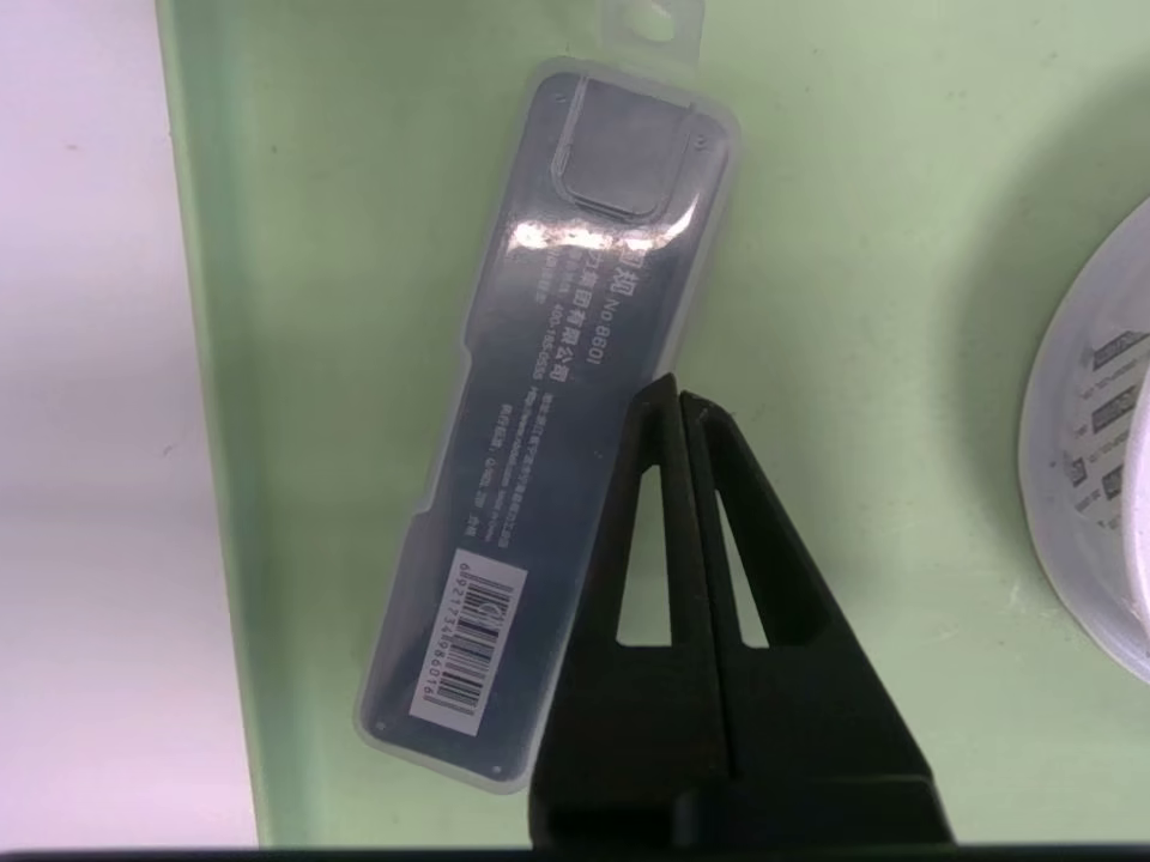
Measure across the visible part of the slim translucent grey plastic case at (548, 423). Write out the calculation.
Actual size: about 13.2 cm
Endpoints: (451, 775), (644, 81)
Size in pixels = sqrt((644 - 451)^2 + (775 - 81)^2) = 720 px
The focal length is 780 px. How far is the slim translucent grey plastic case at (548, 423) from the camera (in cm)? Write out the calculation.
Depth = focal length * actual size / size in pixels = 780 * 13.2 / 720 = 14.3 cm
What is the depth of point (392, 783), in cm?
16.1
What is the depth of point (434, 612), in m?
0.145
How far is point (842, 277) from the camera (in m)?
0.133
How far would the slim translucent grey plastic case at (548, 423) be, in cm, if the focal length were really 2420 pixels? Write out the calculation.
Depth = focal length * actual size / size in pixels = 2420 * 13.2 / 720 = 44.4 cm
